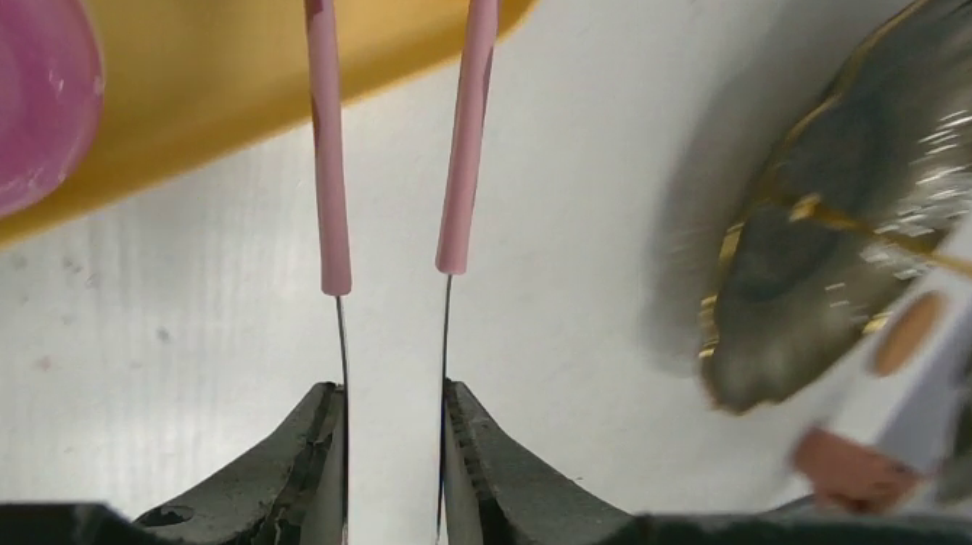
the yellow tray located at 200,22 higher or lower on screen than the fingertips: Higher.
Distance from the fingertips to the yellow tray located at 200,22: 4.3 inches.
